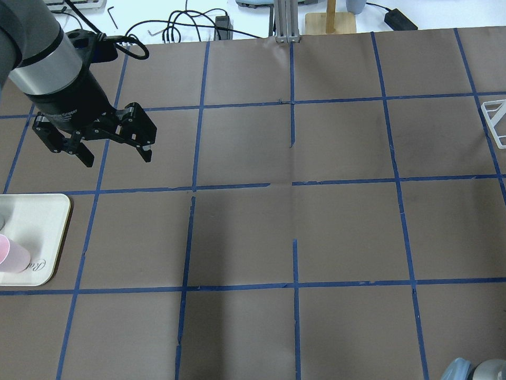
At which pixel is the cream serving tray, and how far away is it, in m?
(40, 221), 0.874 m
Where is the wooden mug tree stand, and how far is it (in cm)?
(331, 21), 114.2 cm
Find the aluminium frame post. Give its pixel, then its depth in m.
(285, 12), 0.972 m
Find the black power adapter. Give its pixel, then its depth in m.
(397, 21), 1.157 m
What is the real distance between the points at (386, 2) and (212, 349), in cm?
116.1
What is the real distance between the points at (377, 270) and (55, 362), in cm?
69.0
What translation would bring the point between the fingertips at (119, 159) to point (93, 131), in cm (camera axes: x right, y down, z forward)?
0.3, -3.0, -8.6
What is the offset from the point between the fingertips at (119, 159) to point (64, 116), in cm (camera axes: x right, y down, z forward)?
-0.5, -3.9, -13.5
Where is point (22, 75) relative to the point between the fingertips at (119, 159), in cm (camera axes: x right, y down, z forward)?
-1.6, -7.1, -18.9
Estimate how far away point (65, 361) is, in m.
0.747
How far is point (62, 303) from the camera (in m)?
0.796
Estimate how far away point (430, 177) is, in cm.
86.9
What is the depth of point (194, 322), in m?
0.767
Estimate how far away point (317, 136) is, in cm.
93.8
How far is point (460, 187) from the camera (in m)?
0.859
